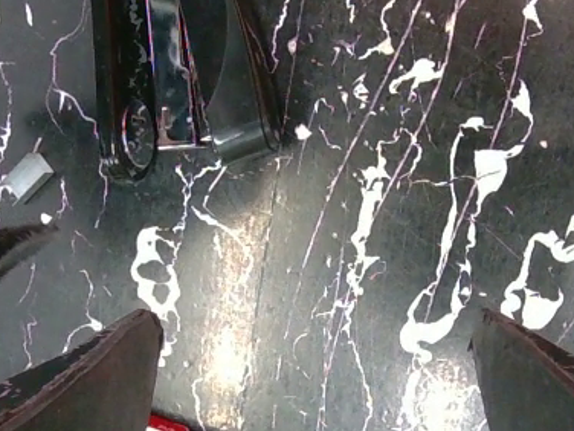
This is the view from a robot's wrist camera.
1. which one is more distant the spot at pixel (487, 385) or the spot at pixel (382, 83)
The spot at pixel (382, 83).
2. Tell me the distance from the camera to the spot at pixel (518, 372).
4.4 inches.
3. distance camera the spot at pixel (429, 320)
10.0 inches.
